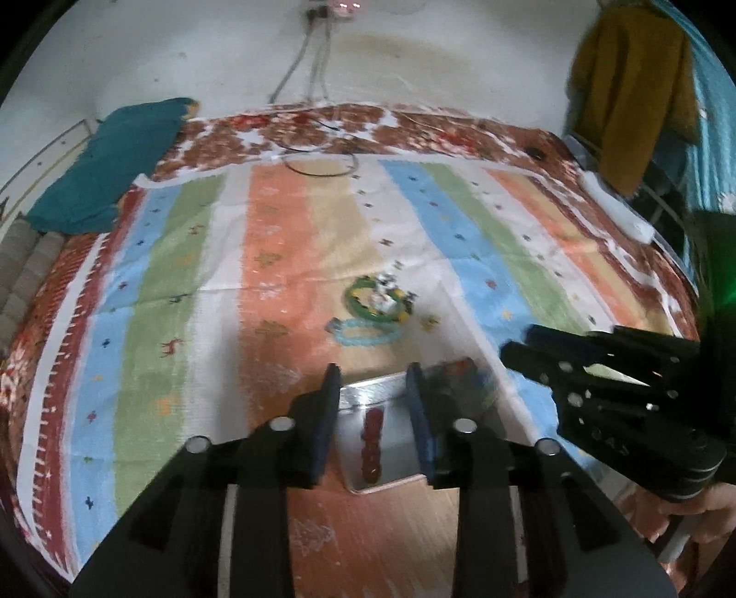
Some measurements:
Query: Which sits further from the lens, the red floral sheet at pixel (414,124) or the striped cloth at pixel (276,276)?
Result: The red floral sheet
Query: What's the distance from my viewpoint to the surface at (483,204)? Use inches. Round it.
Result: 24 inches
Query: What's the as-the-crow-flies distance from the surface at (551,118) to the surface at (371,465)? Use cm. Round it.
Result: 154 centimeters
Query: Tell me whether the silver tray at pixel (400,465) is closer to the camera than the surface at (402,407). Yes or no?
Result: Yes
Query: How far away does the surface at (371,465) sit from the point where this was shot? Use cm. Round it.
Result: 24 centimeters
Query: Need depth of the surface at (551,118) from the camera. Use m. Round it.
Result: 0.95 meters
